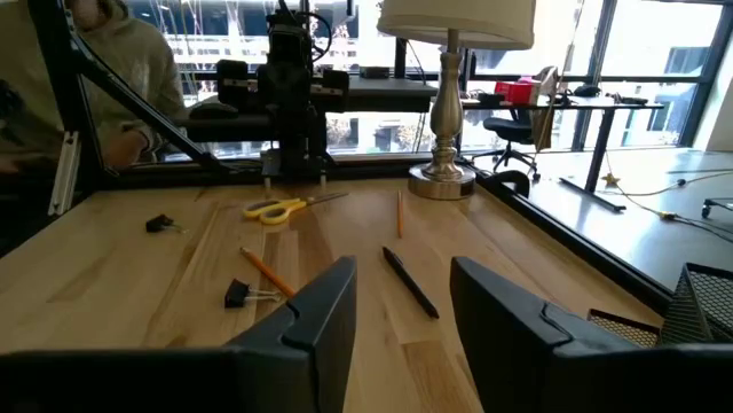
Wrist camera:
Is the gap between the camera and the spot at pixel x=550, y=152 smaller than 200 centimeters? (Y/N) N
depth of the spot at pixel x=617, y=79 That's 389.8 centimeters.
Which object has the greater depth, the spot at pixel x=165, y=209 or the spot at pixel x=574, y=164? My answer is the spot at pixel x=574, y=164.
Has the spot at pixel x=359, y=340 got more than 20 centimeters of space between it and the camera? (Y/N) Y
